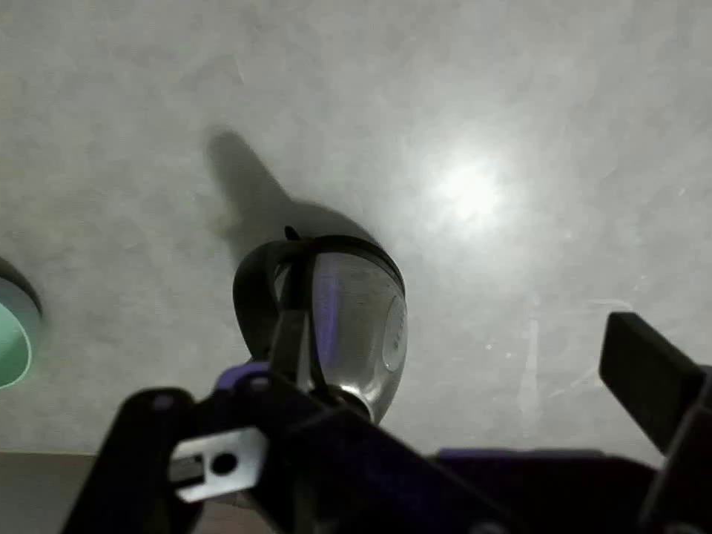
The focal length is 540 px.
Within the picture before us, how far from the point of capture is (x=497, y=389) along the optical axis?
70.5 centimetres

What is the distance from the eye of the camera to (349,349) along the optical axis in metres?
0.461

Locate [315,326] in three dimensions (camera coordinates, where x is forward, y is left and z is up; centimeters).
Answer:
(46.8, 3.5, -5.2)

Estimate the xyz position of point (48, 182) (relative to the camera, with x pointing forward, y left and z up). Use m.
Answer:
(0.618, 0.347, 0.095)

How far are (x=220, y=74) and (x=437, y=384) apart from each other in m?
0.452

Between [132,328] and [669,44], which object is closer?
[669,44]

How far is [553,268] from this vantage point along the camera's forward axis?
0.625 meters

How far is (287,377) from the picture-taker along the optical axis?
12.4 centimetres

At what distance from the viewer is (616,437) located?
731mm

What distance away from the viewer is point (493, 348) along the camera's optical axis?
2.223ft

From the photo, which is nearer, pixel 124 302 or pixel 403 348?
pixel 403 348

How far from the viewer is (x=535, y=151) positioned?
56.6cm

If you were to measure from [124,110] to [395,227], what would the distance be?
1.032ft

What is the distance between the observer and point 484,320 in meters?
0.660

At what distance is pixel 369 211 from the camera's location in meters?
0.606

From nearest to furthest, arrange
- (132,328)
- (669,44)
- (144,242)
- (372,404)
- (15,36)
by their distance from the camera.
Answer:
1. (372,404)
2. (669,44)
3. (15,36)
4. (144,242)
5. (132,328)

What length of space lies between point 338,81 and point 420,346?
0.332 m

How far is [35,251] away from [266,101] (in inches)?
13.56

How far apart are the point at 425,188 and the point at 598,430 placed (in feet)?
1.367

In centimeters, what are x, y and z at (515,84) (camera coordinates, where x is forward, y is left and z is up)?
(53.8, -15.7, 18.1)

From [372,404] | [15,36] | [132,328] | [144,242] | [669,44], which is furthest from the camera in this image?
[132,328]

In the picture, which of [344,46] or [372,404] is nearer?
[372,404]

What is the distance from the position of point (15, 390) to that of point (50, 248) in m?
0.246
